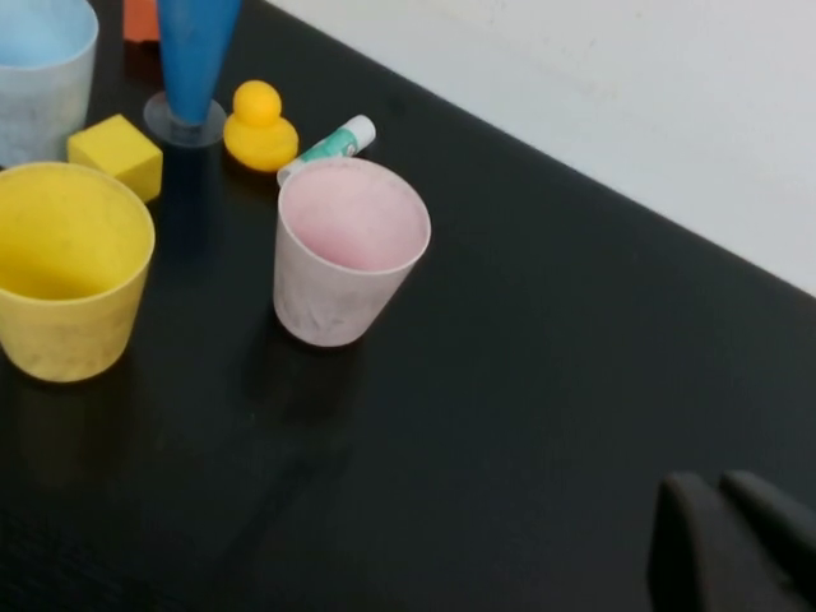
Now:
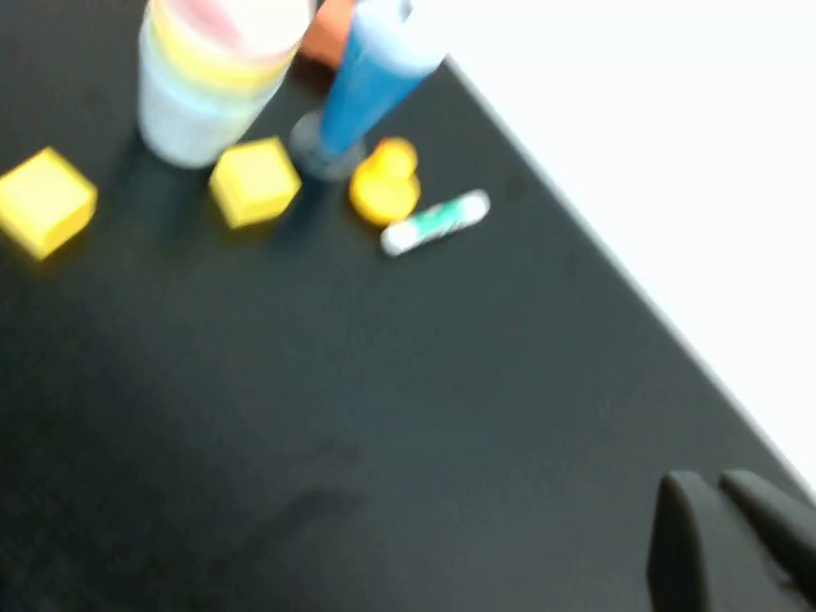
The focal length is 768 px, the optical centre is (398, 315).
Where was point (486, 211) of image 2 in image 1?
[374, 131]
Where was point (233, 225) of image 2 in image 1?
hidden
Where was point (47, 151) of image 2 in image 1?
out of view
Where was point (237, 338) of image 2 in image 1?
[155, 323]
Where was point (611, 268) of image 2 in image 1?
[523, 147]
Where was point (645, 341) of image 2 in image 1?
[586, 202]
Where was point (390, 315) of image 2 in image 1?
hidden
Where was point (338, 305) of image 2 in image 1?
[255, 260]
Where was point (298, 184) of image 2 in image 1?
[167, 160]
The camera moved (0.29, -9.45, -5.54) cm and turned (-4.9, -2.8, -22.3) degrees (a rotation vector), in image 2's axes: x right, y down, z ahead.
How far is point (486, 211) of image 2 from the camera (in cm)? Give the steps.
In image 1: (374, 131)
Lens distortion: small
Corrected for the turn = (374, 131) rotated by (4.9, 2.8, 22.3) degrees = (497, 73)
Shift in y = 73 - 211 = -138 px
Pixels from centre = 73 - 315 = -242 px
Depth = (focal length × move down - pixels from centre × move ahead) / shift = (768 × (-9.45) - (-242) × (-5.54)) / (-138) = (-7257.6 - 1340.68) / (-138) = -8598.28 / (-138) = 62.3 cm
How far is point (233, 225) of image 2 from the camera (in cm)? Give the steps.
In image 1: hidden, so can't triangulate
Depth by eye ≈ 52.1 cm
